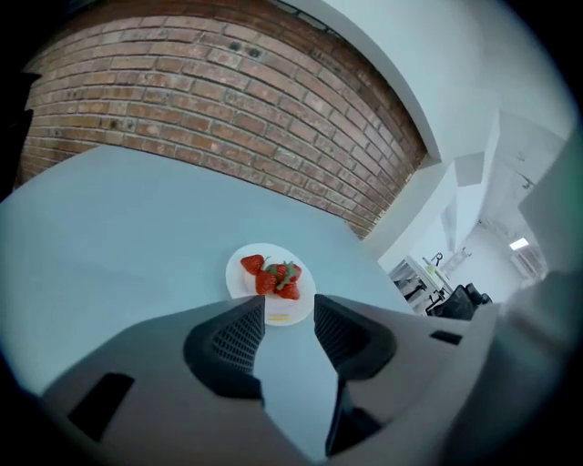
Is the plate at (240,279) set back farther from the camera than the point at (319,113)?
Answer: no
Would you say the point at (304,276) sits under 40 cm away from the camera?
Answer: yes
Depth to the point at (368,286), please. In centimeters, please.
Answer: 34.5 cm
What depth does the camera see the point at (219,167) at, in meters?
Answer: 0.452 m
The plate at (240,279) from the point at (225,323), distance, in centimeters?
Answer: 13.7 cm
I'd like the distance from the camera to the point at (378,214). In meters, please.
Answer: 0.850 m
